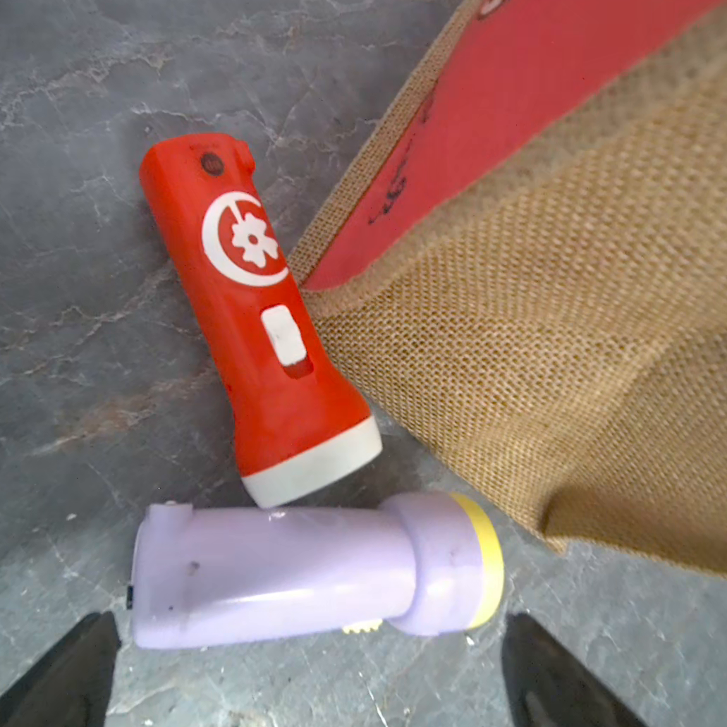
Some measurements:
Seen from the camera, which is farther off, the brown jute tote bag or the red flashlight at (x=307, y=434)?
The red flashlight
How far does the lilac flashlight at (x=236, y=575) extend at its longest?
About 0.119m
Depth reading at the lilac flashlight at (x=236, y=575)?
About 0.135m
